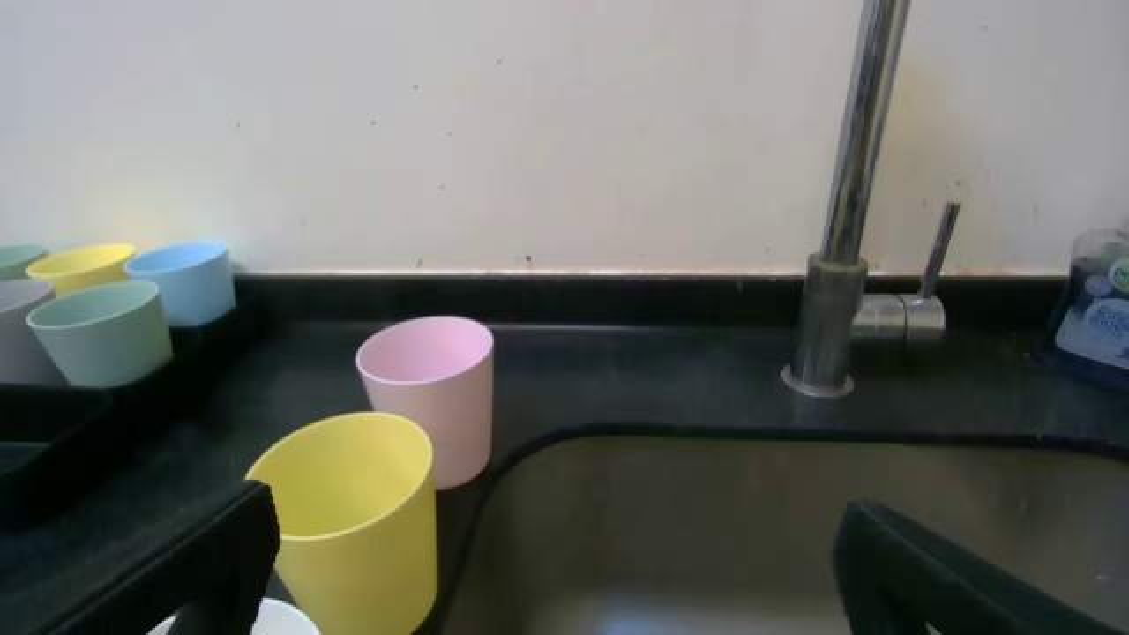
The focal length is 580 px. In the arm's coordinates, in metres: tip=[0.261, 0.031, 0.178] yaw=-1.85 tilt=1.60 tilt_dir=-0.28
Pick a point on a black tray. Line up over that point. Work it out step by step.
Black tray: at (76, 431)
Spot straight below the gripper: below the image
Error right in the image ≈ -0.297 m
Error up in the image ≈ 0.191 m
Image right, in the arm's axes = (cos(yaw), sin(yaw)) = (cos(-1.85), sin(-1.85)) = (-0.276, -0.961)
Image up, in the arm's axes = (-sin(yaw), cos(yaw)) = (0.961, -0.276)
Move = error right * image right + error up * image up = -0.297 * (-0.276, -0.961) + 0.191 * (0.961, -0.276) = (0.266, 0.233) m
New position = tip + move = (0.261, 0.031) + (0.266, 0.233) = (0.527, 0.264) m
Distance to move = sqrt(0.266^2 + 0.233^2) = 0.354 m
Lined up to begin with (within 0.02 m)? 0.354 >= 0.02, so no
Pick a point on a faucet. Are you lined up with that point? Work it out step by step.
Faucet: at (844, 316)
Spot straight below the gripper: below the image
Error right in the image ≈ 0.171 m
Error up in the image ≈ 0.262 m
Image right, in the arm's axes = (cos(yaw), sin(yaw)) = (cos(-1.85), sin(-1.85)) = (-0.276, -0.961)
Image up, in the arm's axes = (-sin(yaw), cos(yaw)) = (0.961, -0.276)
Move = error right * image right + error up * image up = 0.171 * (-0.276, -0.961) + 0.262 * (0.961, -0.276) = (0.205, -0.237) m
New position = tip + move = (0.261, 0.031) + (0.205, -0.237) = (0.466, -0.206) m
Distance to move = sqrt(0.205^2 + (-0.237)^2) = 0.313 m
Lined up (within 0.02 m)? 0.313 >= 0.02, so no
